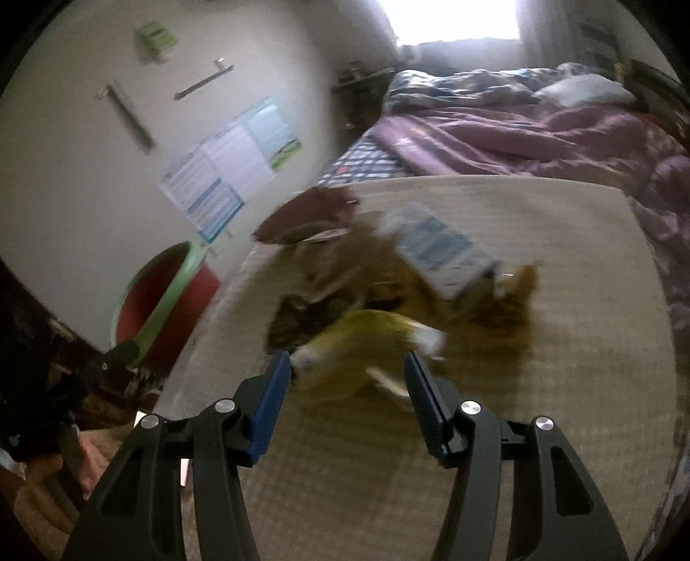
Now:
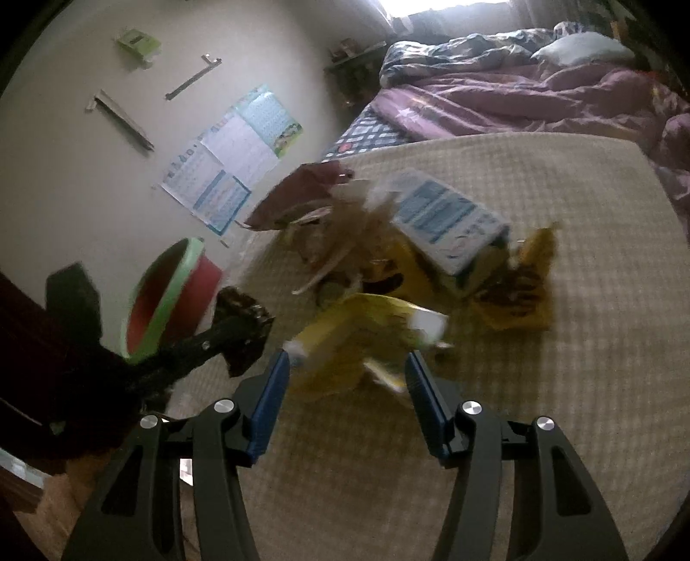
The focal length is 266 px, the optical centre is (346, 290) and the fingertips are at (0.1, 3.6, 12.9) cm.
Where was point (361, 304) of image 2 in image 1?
[367, 319]
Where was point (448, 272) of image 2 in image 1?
[443, 297]
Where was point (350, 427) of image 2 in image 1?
[347, 431]
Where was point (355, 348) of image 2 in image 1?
[357, 358]
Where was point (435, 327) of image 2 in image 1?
[432, 342]
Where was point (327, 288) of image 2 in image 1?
[333, 304]
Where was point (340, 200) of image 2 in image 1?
[353, 226]
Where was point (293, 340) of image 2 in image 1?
[305, 345]
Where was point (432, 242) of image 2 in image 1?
[431, 270]
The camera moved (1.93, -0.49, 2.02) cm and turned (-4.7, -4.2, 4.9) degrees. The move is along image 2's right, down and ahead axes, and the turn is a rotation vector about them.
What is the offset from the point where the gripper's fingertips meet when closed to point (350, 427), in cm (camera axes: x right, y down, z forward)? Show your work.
Same point in image 1: (347, 431)
Lens distortion: significant, but it mostly cancels in the depth
With the camera's turn undone = (347, 431) rotated by (4.7, 4.2, -4.9) degrees = (377, 403)
Parallax in x = 377 − 350 = 27 px
Pixels from centre = 377 − 346 = 31 px
Depth = (focal length × move right − pixels from centre × move ahead) ÷ parallax = (266 × 1.93 − 31 × 2.02) ÷ 27 = (513.38 − 62.62) ÷ 27 = 450.76 ÷ 27 = 16.7 cm
Right of the camera ≈ 0.3 cm
Down from the camera ≈ 9.5 cm
Offset = (right, down, depth) − fingertips = (0.3, 9.5, 16.7) − (0.1, 3.6, 12.9) = (0.2, 5.9, 3.8) cm
Between the fingers? no
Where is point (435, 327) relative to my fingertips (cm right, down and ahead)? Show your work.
Same point in image 1: (432, 342)
Lens distortion: too large to triangulate
Estimated depth ≈ 12.8 cm
Right of the camera ≈ 4.5 cm
Down from the camera ≈ 1.9 cm
Offset = (right, down, depth) − fingertips = (4.5, 1.9, 12.8) − (0.1, 3.6, 12.9) = (4.4, -1.7, -0.1) cm
Between the fingers? maybe
